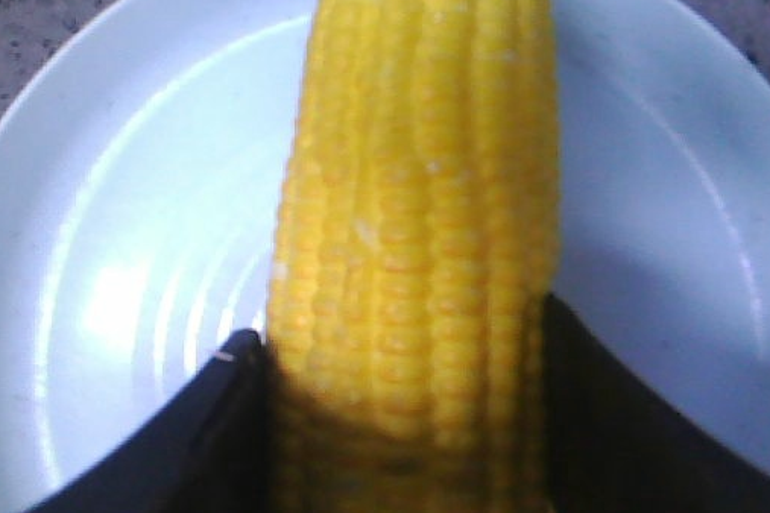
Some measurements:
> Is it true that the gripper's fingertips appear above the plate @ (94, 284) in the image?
No.
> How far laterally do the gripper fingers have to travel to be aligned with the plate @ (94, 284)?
Left 2.7 in.
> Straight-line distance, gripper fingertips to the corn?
Around 1.1 in.
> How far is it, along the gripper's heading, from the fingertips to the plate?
Around 1.9 in.
